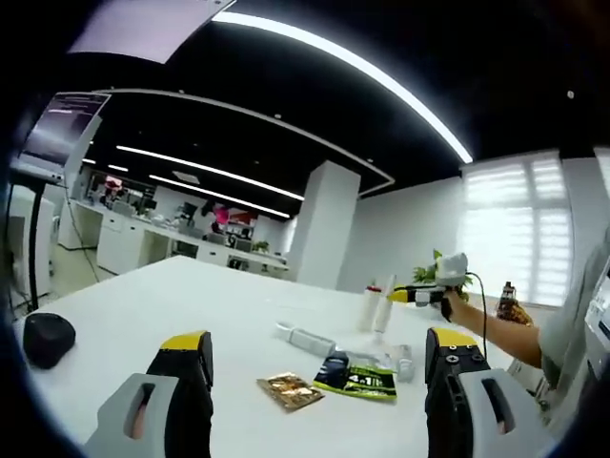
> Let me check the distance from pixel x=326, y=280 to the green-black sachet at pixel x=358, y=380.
roughly 309.9 cm
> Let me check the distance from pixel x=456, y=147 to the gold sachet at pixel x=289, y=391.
roughly 267.4 cm
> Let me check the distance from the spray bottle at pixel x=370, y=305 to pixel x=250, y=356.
roughly 37.7 cm
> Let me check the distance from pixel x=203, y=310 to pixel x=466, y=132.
roughly 294.6 cm
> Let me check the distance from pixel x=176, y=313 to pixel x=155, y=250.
roughly 274.6 cm
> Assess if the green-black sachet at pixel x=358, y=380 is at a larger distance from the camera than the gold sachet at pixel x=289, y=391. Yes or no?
yes
